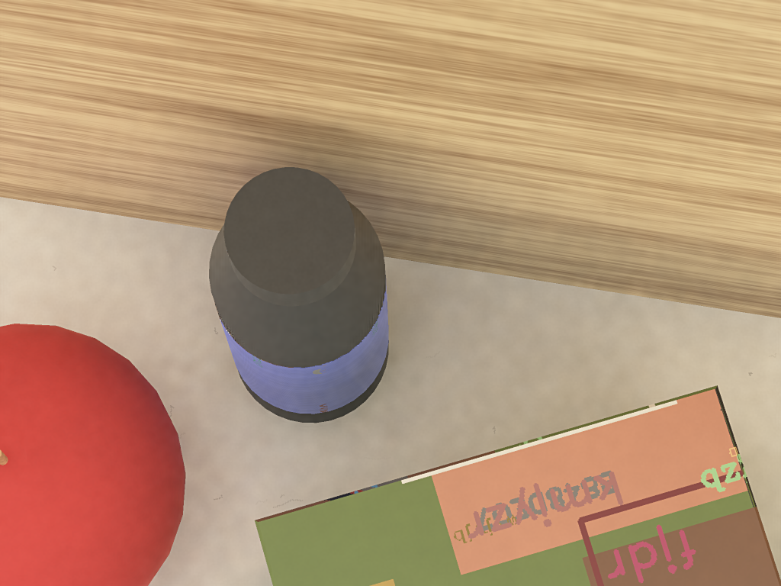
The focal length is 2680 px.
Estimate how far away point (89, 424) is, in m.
0.667
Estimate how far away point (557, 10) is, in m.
0.522
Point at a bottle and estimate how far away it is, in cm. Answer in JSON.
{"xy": [301, 295], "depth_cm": 61.3}
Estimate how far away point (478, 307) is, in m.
0.746
